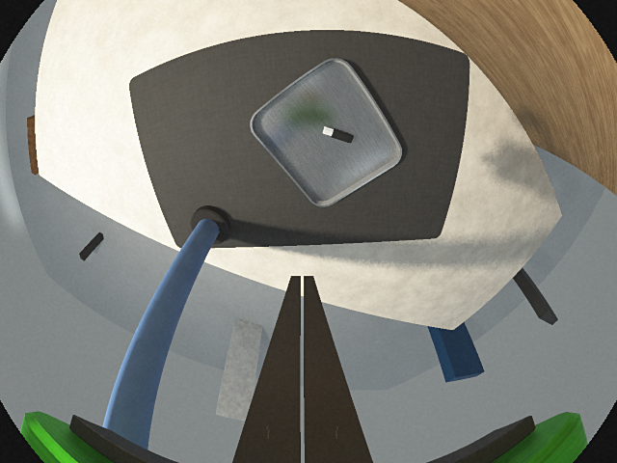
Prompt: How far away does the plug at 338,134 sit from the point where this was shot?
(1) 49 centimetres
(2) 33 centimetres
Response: (2) 33 centimetres

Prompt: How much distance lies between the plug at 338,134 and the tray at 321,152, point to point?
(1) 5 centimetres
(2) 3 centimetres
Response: (1) 5 centimetres

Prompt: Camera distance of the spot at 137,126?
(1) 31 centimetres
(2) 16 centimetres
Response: (1) 31 centimetres

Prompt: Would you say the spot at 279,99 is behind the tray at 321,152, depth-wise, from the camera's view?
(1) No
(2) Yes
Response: (1) No

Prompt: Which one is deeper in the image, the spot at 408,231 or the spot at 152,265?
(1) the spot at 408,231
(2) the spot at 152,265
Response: (2) the spot at 152,265

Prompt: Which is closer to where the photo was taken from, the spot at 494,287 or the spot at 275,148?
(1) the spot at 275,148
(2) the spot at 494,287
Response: (1) the spot at 275,148

